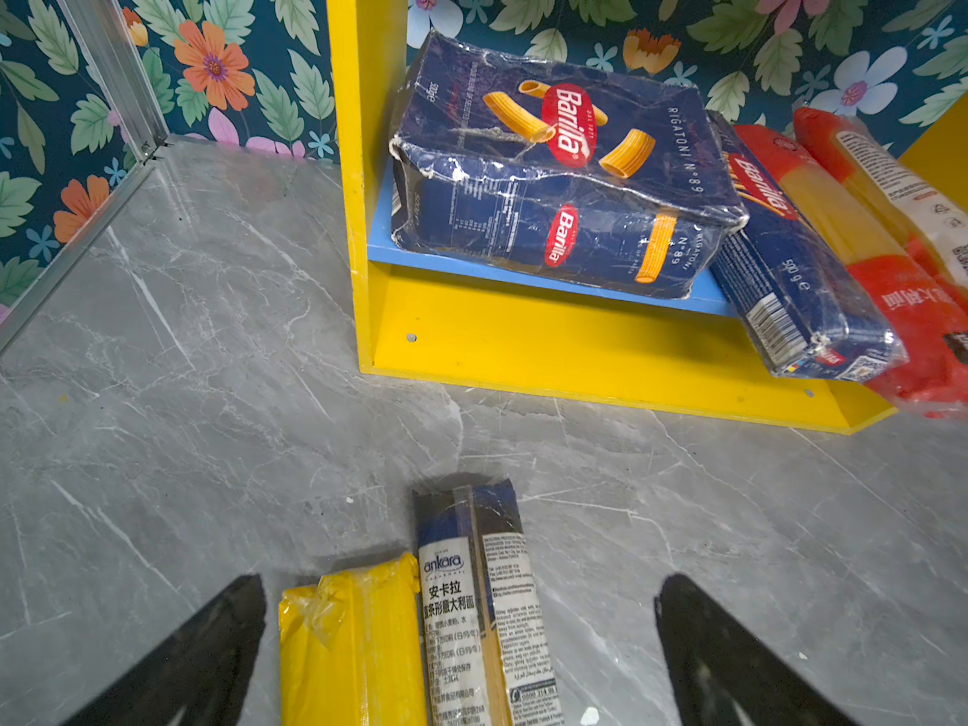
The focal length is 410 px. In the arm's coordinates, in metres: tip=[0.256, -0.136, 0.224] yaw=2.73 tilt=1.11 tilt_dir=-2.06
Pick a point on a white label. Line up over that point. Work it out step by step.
White label: at (542, 699)
Going straight down, the gripper lands at: (408, 657)
Offset right in the picture ≈ 0.082 m
Offset up in the picture ≈ -0.020 m
Picture right, in the arm's axes = (cos(yaw), sin(yaw)) = (cos(2.73), sin(2.73)) = (-0.916, 0.400)
Picture up, in the arm's axes = (-sin(yaw), cos(yaw)) = (-0.400, -0.916)
Move = offset right * picture right + offset up * picture up = 0.082 * (-0.916, 0.400) + (-0.020) * (-0.400, -0.916) = (-0.067, 0.051) m
Target = tip + move = (0.256, -0.136) + (-0.067, 0.051) = (0.189, -0.085) m
Length of the move = sqrt((-0.067)^2 + 0.051^2) = 0.084 m
Lined up already (within 0.02 m)? 0.084 >= 0.02, so no
